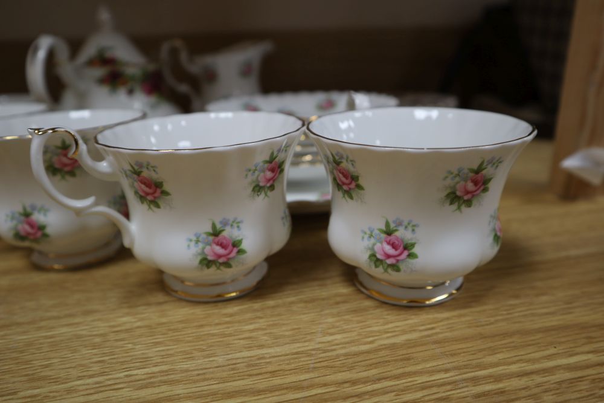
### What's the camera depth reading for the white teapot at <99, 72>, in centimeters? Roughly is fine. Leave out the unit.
69

